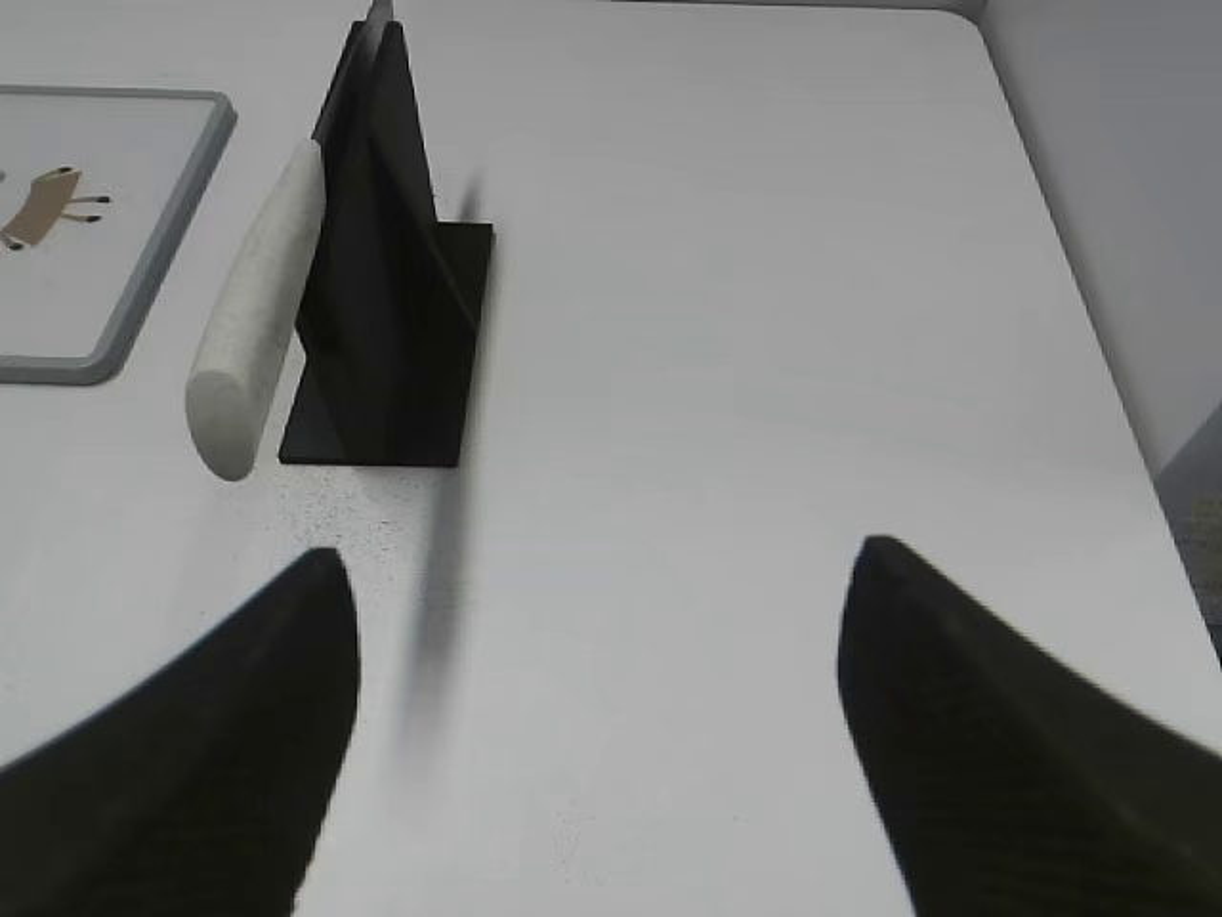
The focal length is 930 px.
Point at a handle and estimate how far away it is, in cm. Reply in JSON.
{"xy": [239, 362], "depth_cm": 25.7}
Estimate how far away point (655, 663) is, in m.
0.36
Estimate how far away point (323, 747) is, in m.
0.10
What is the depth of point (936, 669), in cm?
9.2
